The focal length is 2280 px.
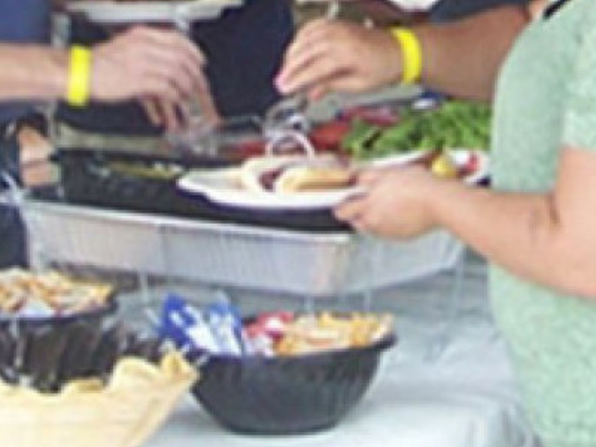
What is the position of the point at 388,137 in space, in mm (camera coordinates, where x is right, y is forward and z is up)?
(100, 2510, 95)

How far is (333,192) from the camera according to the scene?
7.22ft

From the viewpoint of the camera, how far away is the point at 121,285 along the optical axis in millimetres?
2425

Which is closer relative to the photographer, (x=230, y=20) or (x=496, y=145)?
(x=496, y=145)

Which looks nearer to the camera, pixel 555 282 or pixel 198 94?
pixel 555 282

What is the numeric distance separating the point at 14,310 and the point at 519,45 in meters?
0.55

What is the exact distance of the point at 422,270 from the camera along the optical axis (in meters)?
2.37

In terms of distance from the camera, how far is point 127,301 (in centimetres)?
248

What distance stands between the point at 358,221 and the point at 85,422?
336 millimetres

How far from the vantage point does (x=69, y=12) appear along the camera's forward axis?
296cm

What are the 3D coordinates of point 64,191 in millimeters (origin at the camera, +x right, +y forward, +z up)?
(-238, 2332, 33)

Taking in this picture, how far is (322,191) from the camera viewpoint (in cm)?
221

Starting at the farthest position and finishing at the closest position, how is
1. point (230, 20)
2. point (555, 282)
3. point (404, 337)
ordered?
point (230, 20)
point (404, 337)
point (555, 282)

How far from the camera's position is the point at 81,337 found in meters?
2.03

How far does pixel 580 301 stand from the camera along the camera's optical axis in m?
1.95

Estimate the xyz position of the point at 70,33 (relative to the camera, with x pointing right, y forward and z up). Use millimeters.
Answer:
(-340, 3417, 285)

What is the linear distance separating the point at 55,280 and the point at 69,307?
9 centimetres

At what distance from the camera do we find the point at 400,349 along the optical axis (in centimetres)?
241

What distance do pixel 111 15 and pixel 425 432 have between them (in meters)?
0.92

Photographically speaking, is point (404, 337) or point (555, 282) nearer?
point (555, 282)

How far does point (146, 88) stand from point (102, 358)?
1.60ft

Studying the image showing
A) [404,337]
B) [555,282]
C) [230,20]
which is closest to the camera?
[555,282]

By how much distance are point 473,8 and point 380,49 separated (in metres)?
1.21
